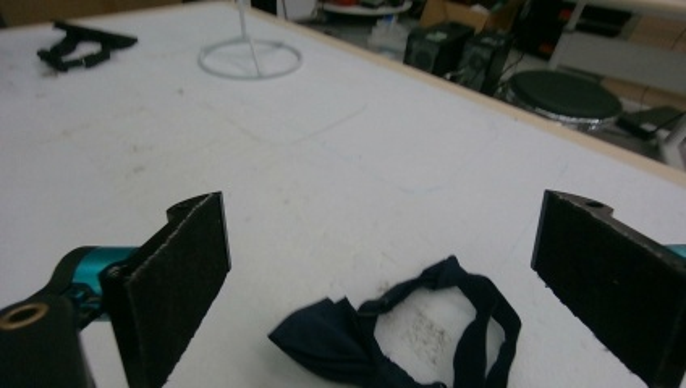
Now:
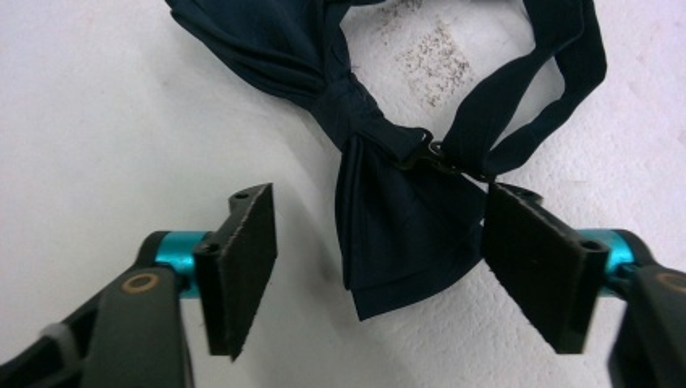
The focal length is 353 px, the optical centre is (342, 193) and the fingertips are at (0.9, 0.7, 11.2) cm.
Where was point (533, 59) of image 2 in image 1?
[481, 320]
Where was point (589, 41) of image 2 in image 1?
[503, 304]
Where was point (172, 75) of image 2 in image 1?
[262, 383]
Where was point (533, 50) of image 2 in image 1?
[476, 315]
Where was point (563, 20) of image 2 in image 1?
[485, 294]
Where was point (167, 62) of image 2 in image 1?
[257, 375]
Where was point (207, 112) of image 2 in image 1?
out of view
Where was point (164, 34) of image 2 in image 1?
[252, 356]
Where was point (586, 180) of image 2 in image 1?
out of view
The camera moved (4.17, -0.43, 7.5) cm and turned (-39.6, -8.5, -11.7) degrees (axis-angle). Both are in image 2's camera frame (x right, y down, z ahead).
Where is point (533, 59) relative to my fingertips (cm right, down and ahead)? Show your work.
Match in image 1: (481, 320)
Lens distortion: too large to triangulate
Depth ≈ 10.6 cm
Right of the camera = (x - centre x) × depth / focal length = (533 - 342) × 10.6 / 353 = 5.7 cm
Down from the camera = (y - centre y) × depth / focal length = (59 - 193) × 10.6 / 353 = -4.0 cm
From the fingertips = (right, down, depth) - fingertips = (5.7, -4.0, 10.6) - (0.9, 0.7, 11.2) = (4.8, -4.7, -0.6) cm
Between the fingers? no
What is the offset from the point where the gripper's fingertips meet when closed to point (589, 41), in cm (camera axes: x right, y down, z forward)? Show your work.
Match in image 1: (503, 304)
Lens distortion: too large to triangulate
Depth ≈ 10.7 cm
Right of the camera = (x - centre x) × depth / focal length = (589 - 342) × 10.7 / 353 = 7.5 cm
Down from the camera = (y - centre y) × depth / focal length = (41 - 193) × 10.7 / 353 = -4.6 cm
From the fingertips = (right, down, depth) - fingertips = (7.5, -4.6, 10.7) - (0.9, 0.7, 11.2) = (6.6, -5.3, -0.5) cm
Between the fingers? no
